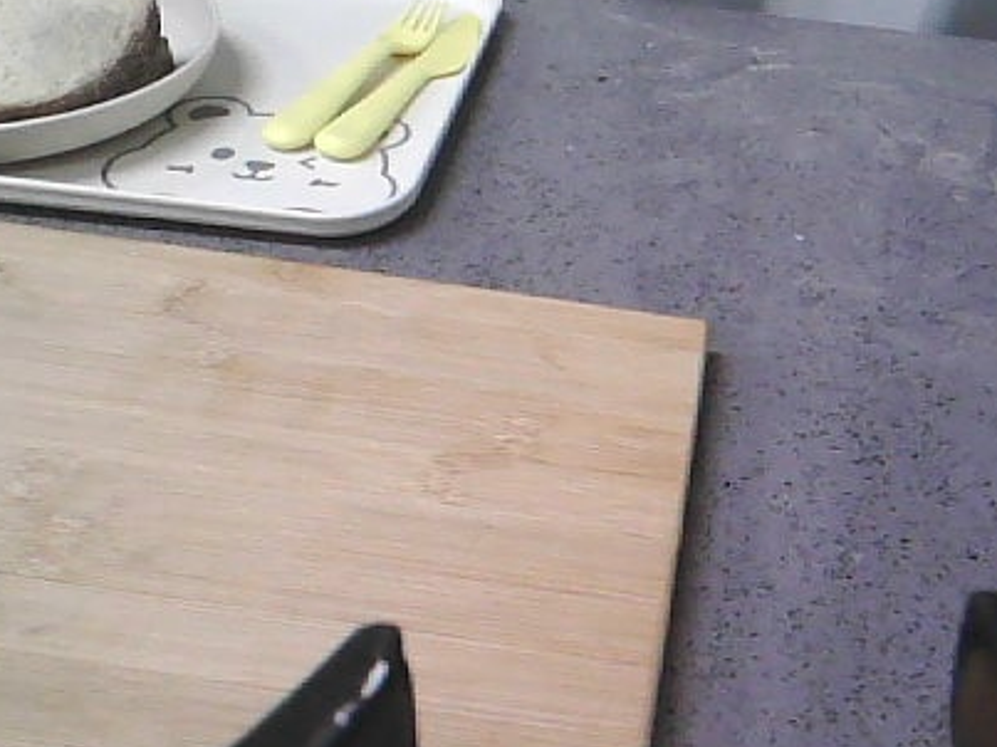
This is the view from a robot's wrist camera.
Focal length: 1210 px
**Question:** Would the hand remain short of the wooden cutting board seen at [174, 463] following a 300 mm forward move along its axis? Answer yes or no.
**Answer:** no

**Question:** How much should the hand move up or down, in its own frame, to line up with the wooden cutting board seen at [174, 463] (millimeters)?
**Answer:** 76 mm down

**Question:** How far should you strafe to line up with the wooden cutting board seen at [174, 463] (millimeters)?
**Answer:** 144 mm left

